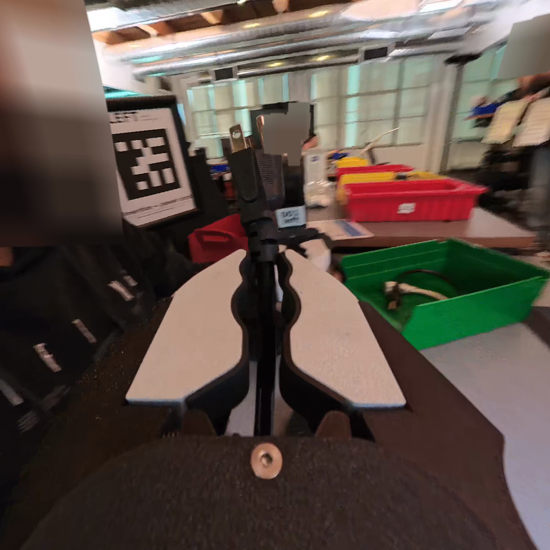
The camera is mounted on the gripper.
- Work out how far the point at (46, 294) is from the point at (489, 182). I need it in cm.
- 405.7 cm.
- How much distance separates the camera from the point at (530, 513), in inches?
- 10.3 in.
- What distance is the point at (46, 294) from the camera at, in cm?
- 28.1 cm.
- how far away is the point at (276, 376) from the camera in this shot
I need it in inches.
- 15.0 in.
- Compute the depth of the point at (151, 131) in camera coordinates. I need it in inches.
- 26.2 in.
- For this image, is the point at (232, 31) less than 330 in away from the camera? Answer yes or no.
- Yes.
